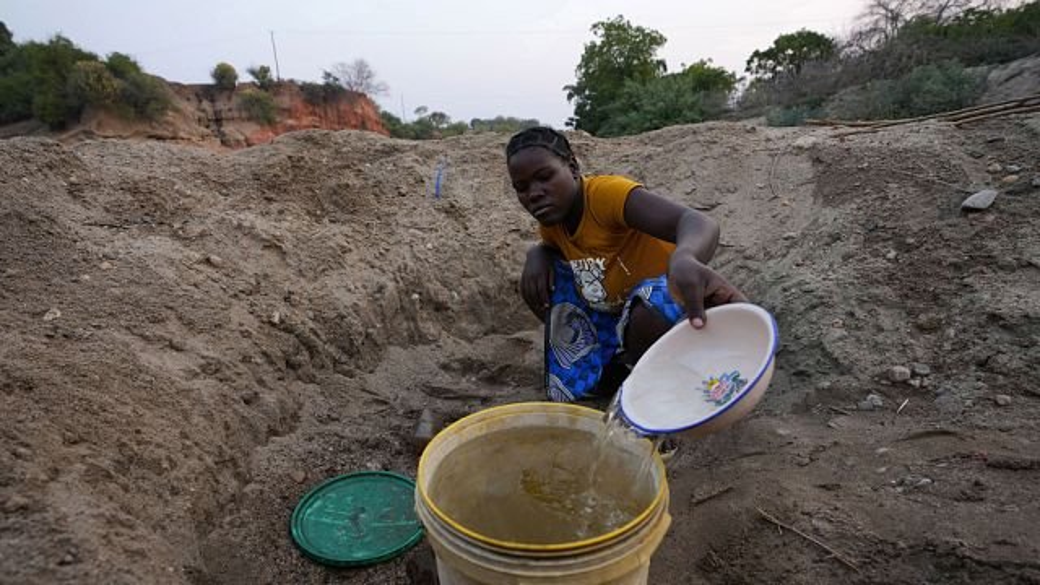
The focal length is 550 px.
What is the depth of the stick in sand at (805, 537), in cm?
145.7
